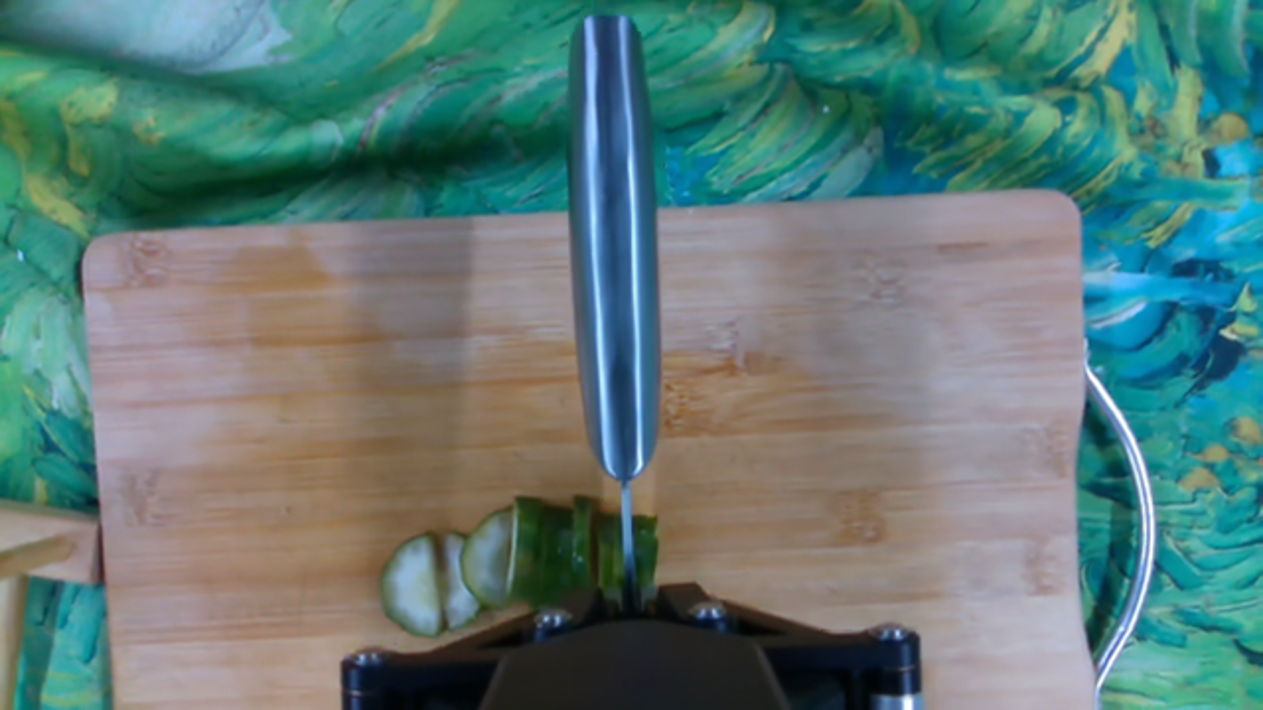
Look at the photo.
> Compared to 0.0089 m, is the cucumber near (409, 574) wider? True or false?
True.
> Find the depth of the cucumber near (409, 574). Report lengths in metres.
0.30 m.
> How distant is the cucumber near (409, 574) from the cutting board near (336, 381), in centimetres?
7 cm.
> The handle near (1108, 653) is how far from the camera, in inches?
13 in.
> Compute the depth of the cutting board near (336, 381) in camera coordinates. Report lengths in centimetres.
30 cm.
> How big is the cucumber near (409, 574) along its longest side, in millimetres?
31 mm.
